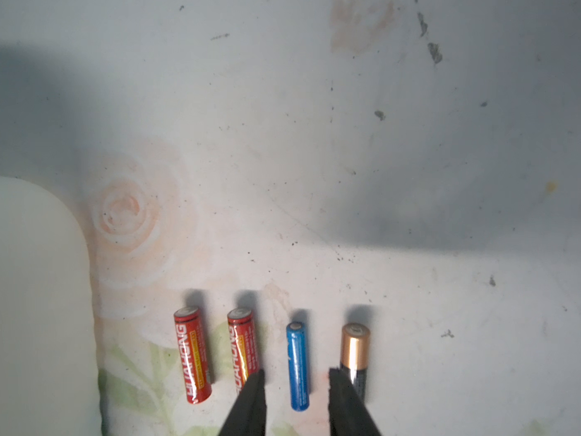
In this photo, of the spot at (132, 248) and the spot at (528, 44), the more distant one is the spot at (132, 248).
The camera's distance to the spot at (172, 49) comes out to 13.9 centimetres.
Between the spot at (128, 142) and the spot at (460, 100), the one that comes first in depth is the spot at (460, 100).
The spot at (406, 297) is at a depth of 14.2 centimetres.
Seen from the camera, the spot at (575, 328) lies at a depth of 13.5 centimetres.
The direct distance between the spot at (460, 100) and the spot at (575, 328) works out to 11.6 centimetres.
